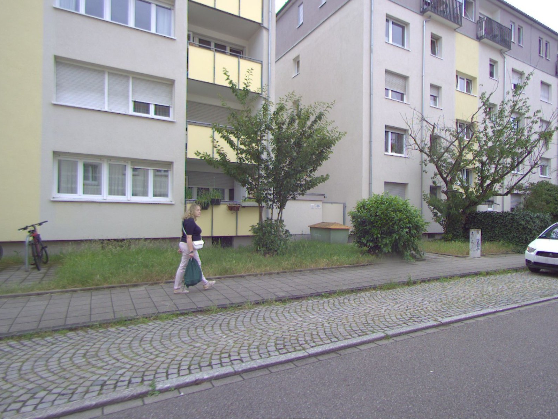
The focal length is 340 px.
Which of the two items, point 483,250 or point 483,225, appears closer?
point 483,250

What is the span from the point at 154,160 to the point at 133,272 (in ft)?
19.6

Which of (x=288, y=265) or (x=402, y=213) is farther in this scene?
(x=402, y=213)

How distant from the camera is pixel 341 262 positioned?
956cm

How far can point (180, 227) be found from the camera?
6.29 m

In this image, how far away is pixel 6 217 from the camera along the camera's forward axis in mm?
10234

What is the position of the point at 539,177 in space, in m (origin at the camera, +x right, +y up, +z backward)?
(17.64, 2.08, -22.22)

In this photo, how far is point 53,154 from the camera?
11.0 m

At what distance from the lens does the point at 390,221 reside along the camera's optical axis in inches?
413

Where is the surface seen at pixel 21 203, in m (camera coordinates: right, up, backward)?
(-7.40, 0.17, -10.40)

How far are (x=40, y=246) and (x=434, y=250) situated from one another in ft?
40.8

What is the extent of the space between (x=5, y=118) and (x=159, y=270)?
7005 millimetres

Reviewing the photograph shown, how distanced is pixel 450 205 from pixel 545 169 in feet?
55.6

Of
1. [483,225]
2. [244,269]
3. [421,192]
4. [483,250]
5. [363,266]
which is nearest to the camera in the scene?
[244,269]

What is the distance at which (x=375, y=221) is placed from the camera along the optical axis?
10.5 m

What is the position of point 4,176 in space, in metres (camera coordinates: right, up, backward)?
(-7.76, 0.89, -10.23)

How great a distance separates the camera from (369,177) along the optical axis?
16579mm

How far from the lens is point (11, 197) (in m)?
10.3

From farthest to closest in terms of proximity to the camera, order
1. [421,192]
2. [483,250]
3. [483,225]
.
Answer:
[421,192], [483,225], [483,250]

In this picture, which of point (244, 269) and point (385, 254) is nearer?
point (244, 269)

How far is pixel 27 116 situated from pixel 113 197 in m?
3.16

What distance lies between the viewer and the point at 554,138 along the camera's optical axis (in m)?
25.8

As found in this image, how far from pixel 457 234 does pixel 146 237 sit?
1350 centimetres
